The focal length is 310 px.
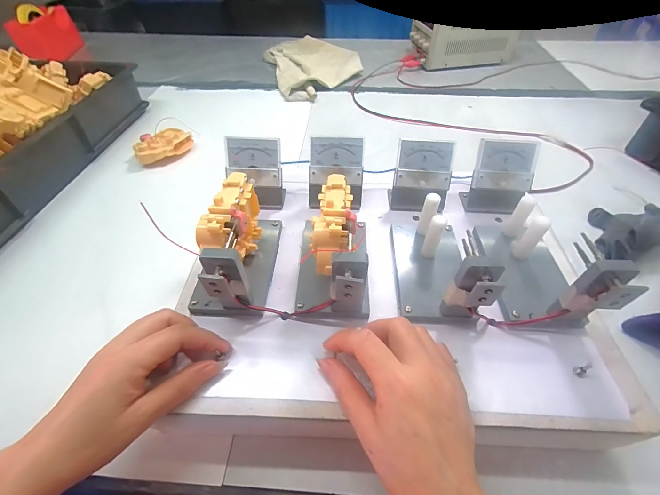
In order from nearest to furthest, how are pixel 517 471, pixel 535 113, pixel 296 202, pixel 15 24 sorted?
pixel 517 471 < pixel 296 202 < pixel 535 113 < pixel 15 24

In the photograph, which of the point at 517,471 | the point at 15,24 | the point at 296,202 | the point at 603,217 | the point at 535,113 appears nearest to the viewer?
the point at 517,471

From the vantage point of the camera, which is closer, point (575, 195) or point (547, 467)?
point (547, 467)

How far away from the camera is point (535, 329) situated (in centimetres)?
28.4

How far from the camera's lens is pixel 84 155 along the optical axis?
0.53m

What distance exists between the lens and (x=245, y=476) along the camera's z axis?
269 millimetres

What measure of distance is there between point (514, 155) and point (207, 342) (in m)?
0.37

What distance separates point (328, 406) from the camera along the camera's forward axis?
242 millimetres

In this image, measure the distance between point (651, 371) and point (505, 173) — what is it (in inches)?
10.10

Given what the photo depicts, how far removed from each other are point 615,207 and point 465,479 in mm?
510

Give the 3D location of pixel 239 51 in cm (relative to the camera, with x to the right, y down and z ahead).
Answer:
(-28.4, -61.2, 97.3)

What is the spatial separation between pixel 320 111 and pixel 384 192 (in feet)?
1.23

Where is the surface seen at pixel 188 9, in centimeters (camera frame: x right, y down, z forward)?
(-80.4, -135.1, 176.6)

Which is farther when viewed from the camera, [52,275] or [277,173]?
[52,275]

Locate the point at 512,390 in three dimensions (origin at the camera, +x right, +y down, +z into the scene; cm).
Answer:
(14.6, 11.5, 25.0)

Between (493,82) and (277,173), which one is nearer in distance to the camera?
(277,173)

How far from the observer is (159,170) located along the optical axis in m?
0.56

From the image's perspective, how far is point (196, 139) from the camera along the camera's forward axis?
591 mm

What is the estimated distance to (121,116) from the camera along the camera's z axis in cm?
60.7

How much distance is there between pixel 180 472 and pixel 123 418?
0.10 metres

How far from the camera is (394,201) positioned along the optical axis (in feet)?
1.25

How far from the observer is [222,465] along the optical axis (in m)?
0.27

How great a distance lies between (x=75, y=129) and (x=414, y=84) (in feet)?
2.43
